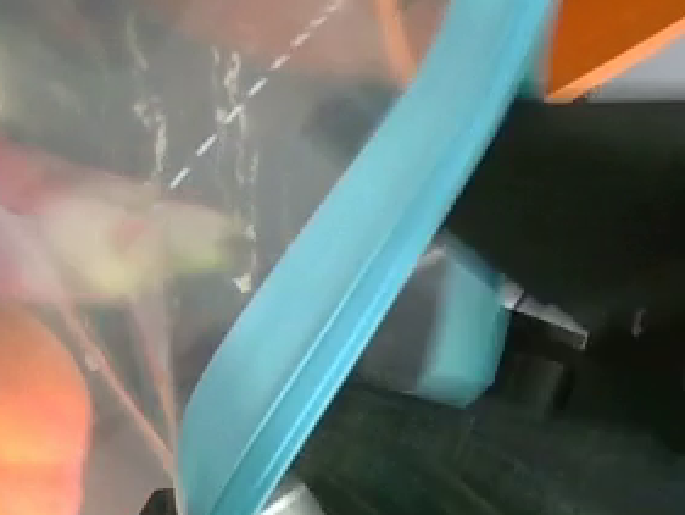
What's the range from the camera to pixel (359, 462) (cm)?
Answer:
About 13.6 cm
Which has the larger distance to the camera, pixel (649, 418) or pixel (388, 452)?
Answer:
Pixel (649, 418)
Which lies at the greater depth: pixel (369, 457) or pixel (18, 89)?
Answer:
Pixel (18, 89)
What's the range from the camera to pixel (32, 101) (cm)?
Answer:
About 32.7 cm
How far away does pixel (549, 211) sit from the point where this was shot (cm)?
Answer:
About 19.6 cm
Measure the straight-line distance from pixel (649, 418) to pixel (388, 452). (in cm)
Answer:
About 6.7 cm
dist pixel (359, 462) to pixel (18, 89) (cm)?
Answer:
About 23.8 cm
